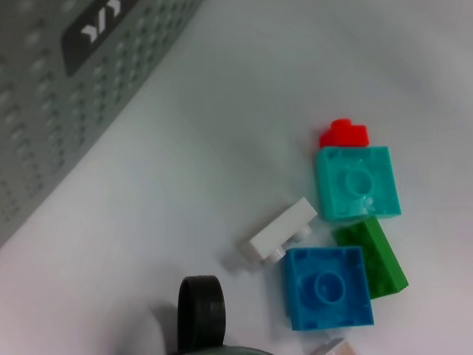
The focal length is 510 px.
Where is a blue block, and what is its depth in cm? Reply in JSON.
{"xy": [328, 287], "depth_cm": 20.9}
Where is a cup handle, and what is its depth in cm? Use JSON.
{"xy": [203, 314], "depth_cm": 16.1}
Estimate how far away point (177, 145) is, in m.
0.220
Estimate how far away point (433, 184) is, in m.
0.243
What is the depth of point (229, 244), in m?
0.212
